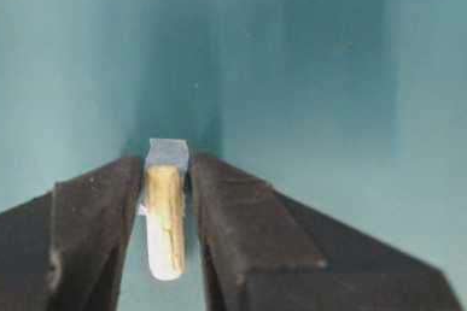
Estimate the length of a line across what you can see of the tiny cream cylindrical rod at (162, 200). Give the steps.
Physical span ≈ 3.3 cm
Edge pixels: (160, 280), (165, 139)
Span in pixels = sqrt((165 - 160)^2 + (280 - 139)^2) = 141 px
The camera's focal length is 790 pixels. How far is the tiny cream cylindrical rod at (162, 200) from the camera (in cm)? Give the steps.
Distance = focal length * physical span / span in pixels = 790 * 3.3 / 141 = 18.5 cm
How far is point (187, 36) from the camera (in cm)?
17.7
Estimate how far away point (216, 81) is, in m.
0.179
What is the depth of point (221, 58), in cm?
17.8
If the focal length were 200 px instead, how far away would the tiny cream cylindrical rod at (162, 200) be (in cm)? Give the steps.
Distance = focal length * physical span / span in pixels = 200 * 3.3 / 141 = 4.7 cm
